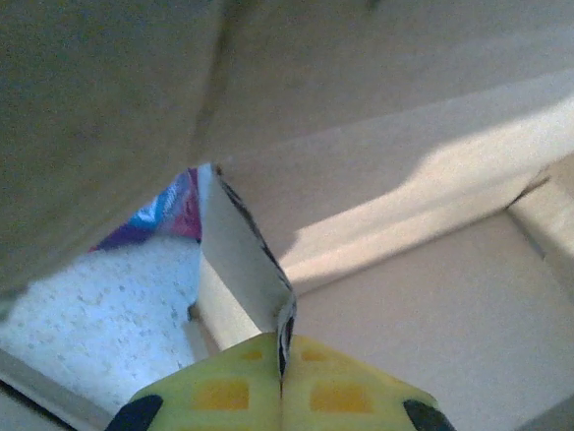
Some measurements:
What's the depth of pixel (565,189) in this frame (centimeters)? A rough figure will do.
Approx. 26 centimeters.

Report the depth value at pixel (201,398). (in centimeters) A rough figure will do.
Approx. 6 centimeters.

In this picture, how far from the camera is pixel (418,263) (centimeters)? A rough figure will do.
Approx. 26 centimeters.

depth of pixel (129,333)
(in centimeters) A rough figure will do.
Approx. 24 centimeters.

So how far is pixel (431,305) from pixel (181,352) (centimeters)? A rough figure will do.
Approx. 16 centimeters.

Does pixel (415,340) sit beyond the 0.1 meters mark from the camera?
Yes.

